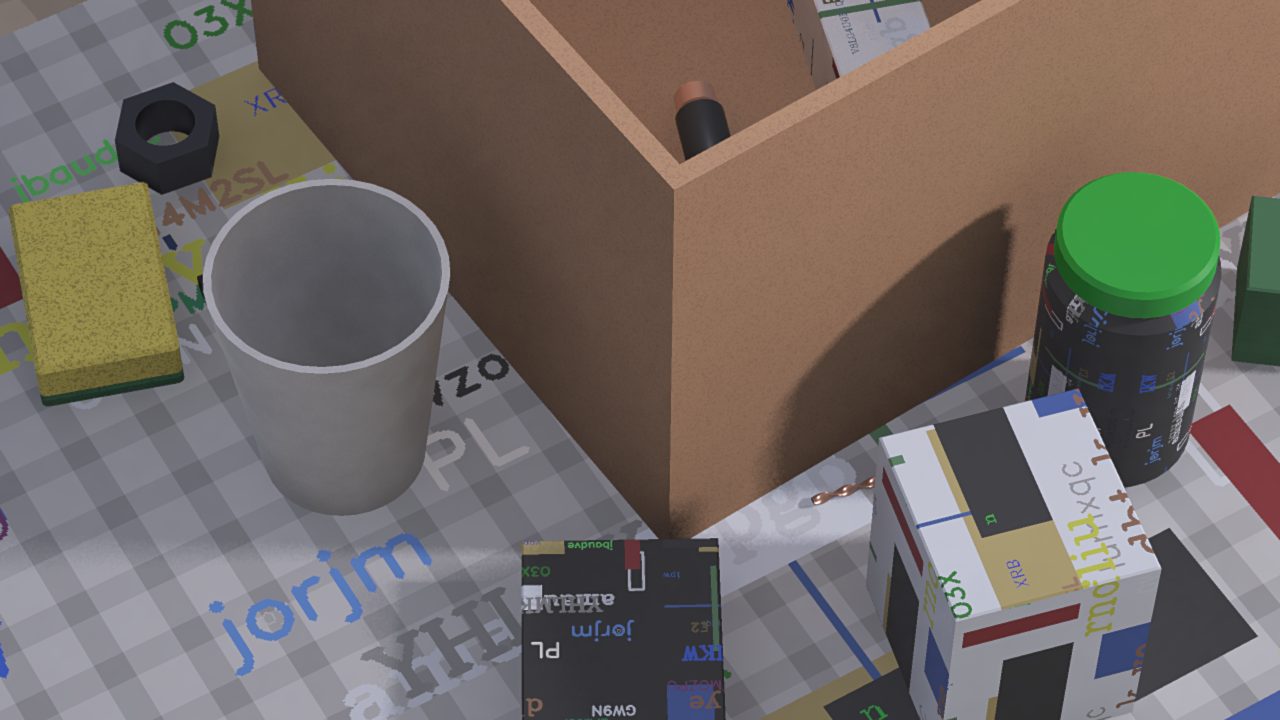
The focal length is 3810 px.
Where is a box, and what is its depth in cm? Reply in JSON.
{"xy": [1011, 566], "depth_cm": 134.6}
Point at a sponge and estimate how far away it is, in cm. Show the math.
Position in the image: (95, 294)
Edge pixels: (24, 306), (166, 281)
Size in the image = √((166 − 24)² + (306 − 281)²) = 144 px
Real size ≈ 5.7 cm
Distance = focal length × real size / size in the image = 3810 × 5.7 / 144 = 150.8 cm
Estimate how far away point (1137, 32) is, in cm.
141.0
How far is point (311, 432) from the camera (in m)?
1.420
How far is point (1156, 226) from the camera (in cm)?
140.5
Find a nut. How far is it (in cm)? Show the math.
Position in the image: (161, 118)
Edge pixels: (117, 155), (217, 121)
Size in the image = √((217 − 117)² + (155 − 121)²) = 106 px
Real size ≈ 4.3 cm
Distance = focal length × real size / size in the image = 3810 × 4.3 / 106 = 154.6 cm
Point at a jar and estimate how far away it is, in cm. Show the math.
Position in the image: (1129, 314)
Edge pixels: (1099, 433), (1152, 174)
Size in the image = √((1152 − 1099)² + (433 − 174)²) = 264 px
Real size ≈ 10.3 cm
Distance = focal length × real size / size in the image = 3810 × 10.3 / 264 = 148.6 cm
